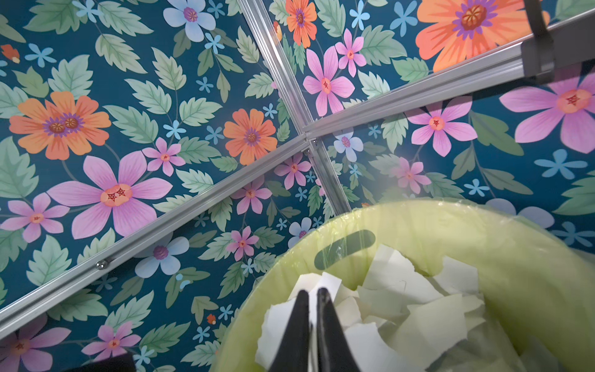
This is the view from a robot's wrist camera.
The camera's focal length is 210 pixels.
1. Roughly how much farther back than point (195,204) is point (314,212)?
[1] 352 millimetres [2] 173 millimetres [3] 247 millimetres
[2]
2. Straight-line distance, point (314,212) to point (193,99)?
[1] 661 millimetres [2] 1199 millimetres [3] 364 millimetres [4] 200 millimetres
[3]
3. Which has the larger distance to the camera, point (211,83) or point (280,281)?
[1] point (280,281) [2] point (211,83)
[2]
